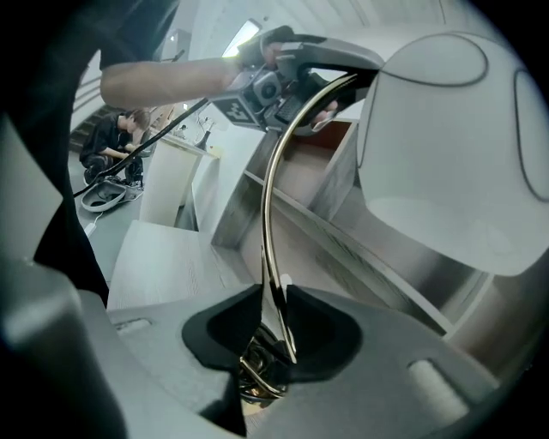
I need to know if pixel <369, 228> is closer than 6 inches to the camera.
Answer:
no
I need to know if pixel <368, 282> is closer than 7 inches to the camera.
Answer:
no
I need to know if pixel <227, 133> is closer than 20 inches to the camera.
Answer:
no
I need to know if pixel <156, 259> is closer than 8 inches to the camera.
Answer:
no
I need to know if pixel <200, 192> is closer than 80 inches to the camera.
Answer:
yes
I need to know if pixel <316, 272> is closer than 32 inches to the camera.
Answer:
yes
